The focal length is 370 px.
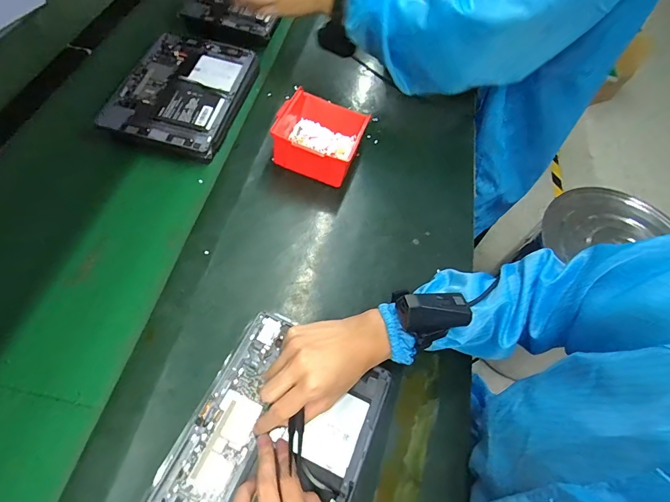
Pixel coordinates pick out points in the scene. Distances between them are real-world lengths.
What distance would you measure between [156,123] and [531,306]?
0.565 metres

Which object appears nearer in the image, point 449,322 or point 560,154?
point 449,322

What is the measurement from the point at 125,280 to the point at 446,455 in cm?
42.9

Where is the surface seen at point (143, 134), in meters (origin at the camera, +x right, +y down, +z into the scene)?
(-0.282, -0.172, 0.544)

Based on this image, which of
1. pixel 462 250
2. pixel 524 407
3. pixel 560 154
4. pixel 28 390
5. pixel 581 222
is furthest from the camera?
pixel 560 154

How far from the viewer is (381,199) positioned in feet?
1.912

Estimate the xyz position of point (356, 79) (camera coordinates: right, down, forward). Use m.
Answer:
(0.043, -0.338, 0.730)

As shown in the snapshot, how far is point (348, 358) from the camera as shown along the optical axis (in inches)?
14.25

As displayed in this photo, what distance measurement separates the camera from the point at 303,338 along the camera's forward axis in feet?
1.156

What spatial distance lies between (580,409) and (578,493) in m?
0.056

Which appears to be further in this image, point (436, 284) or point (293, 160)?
point (293, 160)

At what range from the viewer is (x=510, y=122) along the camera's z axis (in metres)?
0.715

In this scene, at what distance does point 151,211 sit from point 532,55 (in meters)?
0.621

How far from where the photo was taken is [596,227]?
0.964 m

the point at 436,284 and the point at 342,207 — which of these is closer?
the point at 436,284

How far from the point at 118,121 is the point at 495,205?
0.813 metres

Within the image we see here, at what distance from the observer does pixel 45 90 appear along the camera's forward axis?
593mm

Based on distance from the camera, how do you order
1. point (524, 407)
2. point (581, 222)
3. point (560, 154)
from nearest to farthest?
point (524, 407)
point (581, 222)
point (560, 154)

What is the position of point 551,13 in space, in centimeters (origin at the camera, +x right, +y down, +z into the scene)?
(29.5, -32.4, 50.4)

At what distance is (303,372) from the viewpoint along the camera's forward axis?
329 millimetres

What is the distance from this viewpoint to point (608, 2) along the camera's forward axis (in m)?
0.517

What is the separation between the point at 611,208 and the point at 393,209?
0.787 meters

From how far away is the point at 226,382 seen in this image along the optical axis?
1.255 feet
